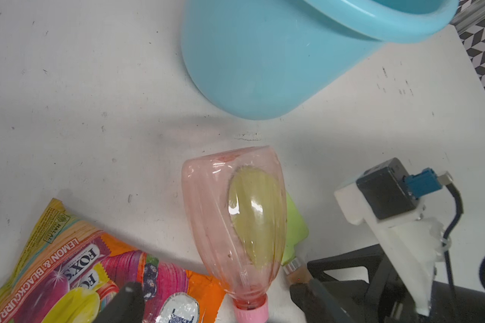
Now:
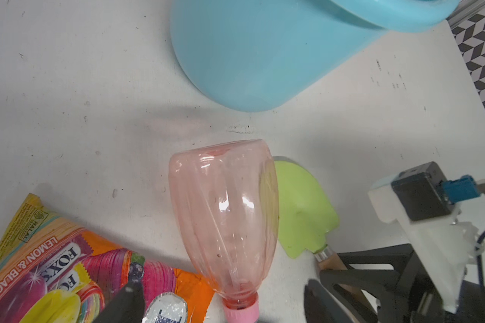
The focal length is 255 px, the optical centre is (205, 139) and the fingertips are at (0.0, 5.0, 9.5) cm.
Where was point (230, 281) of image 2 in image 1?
[240, 283]
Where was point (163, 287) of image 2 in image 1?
[176, 288]
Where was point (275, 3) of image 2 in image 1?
[278, 20]
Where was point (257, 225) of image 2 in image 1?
[265, 228]
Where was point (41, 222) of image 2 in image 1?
[64, 225]
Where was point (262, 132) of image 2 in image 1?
[269, 139]
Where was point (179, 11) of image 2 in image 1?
[189, 27]
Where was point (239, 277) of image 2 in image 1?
[248, 279]
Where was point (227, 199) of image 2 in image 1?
[237, 203]
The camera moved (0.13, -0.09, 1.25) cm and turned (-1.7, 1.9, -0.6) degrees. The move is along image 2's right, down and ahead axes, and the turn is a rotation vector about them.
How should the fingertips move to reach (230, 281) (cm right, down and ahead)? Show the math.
In image 1: (240, 283)
Lens distortion: small
Corrected for the turn = (240, 283) rotated by (1.7, -1.9, 0.6) degrees = (229, 273)
Disparity in y = 273 - 281 = -8 px, too small to triangulate
Estimated depth ~ 19.6 cm
Right of the camera ~ 1.8 cm
Down from the camera ~ 10.3 cm
Offset = (right, down, depth) - fingertips = (1.8, 10.3, 19.6) - (0.0, 5.0, 9.5) = (1.8, 5.3, 10.1) cm
Is that point where the fingertips would close? no
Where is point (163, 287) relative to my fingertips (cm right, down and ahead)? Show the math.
In image 1: (176, 288)
Lens distortion: small
Corrected for the turn = (176, 288) rotated by (1.7, -1.9, 0.6) degrees = (166, 278)
Disparity in y = 278 - 287 = -9 px, too small to triangulate
Estimated depth ~ 19.7 cm
Right of the camera ~ -3.3 cm
Down from the camera ~ 10.7 cm
Offset = (right, down, depth) - fingertips = (-3.3, 10.7, 19.7) - (0.0, 5.0, 9.5) = (-3.3, 5.7, 10.2) cm
Is that point where the fingertips would close? no
